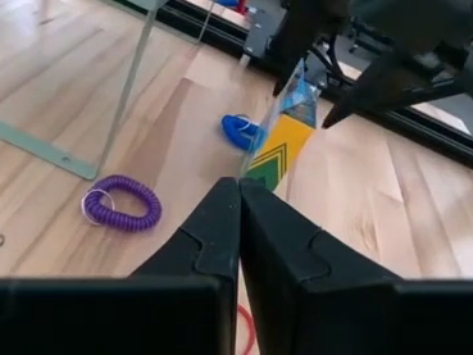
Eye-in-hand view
The camera is staying still. Which way should the purple coil move so it's centred from side to side in the photo?
=> right
Assess: is the purple coil narrow enough for a finger spread of 0.9 in? (yes/no)
=> no
